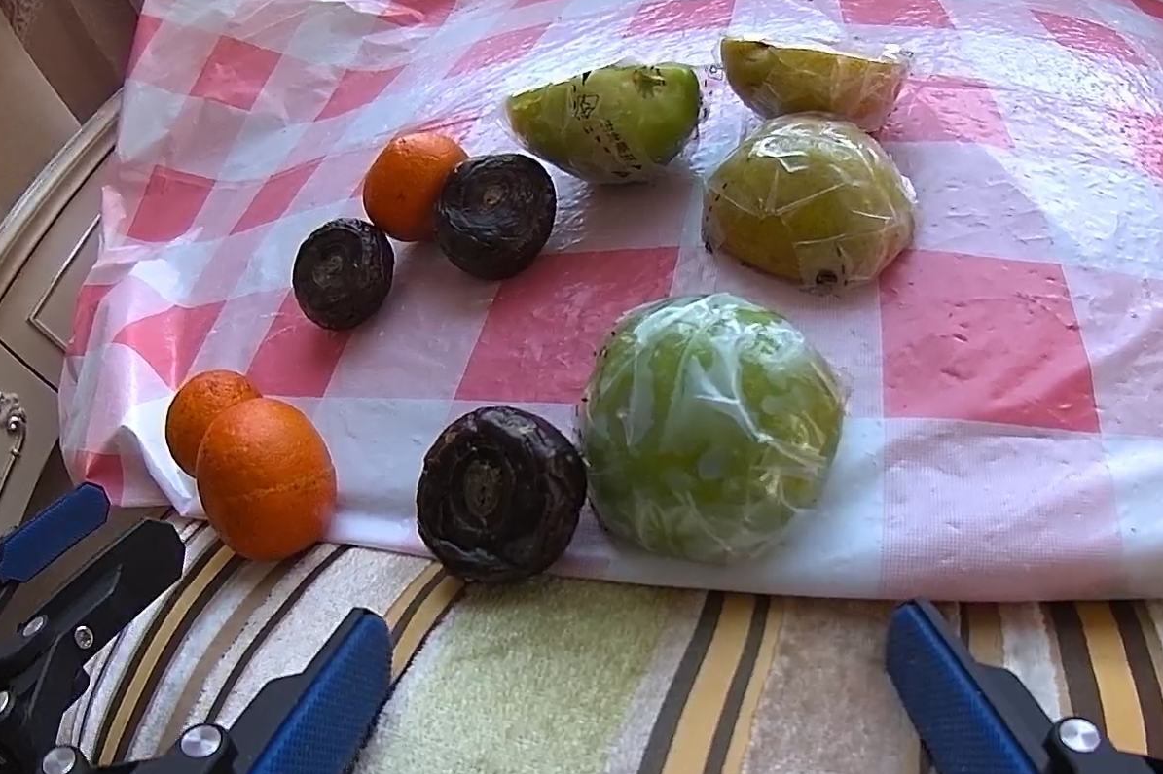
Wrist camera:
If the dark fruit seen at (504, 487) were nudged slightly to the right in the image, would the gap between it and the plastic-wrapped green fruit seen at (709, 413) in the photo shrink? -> yes
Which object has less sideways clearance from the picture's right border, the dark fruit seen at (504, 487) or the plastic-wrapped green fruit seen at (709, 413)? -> the plastic-wrapped green fruit
